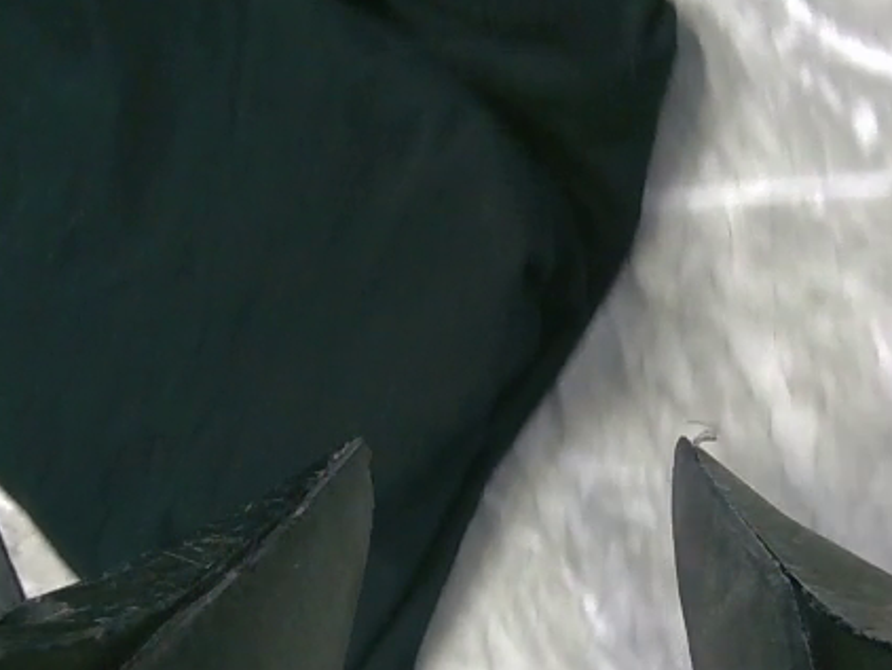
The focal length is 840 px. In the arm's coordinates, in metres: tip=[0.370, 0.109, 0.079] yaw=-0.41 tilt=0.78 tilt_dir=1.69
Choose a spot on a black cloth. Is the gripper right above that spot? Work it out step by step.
Black cloth: pixel (214, 212)
Going straight down, the gripper lands at: (647, 383)
Gap right in the image: about -0.123 m
Gap up in the image: about 0.040 m
Image right, in the arm's axes = (cos(yaw), sin(yaw)) = (cos(-0.41), sin(-0.41)) = (0.917, -0.399)
Image up, in the arm's axes = (-sin(yaw), cos(yaw)) = (0.399, 0.917)
Move = gap right * image right + gap up * image up = -0.123 * (0.917, -0.399) + 0.040 * (0.399, 0.917) = (-0.097, 0.086) m
Target = tip + move = (0.370, 0.109) + (-0.097, 0.086) = (0.273, 0.195) m
Distance to move = sqrt((-0.097)^2 + 0.086^2) = 0.130 m
Lined up (within 0.02 m)? 0.130 >= 0.02, so no
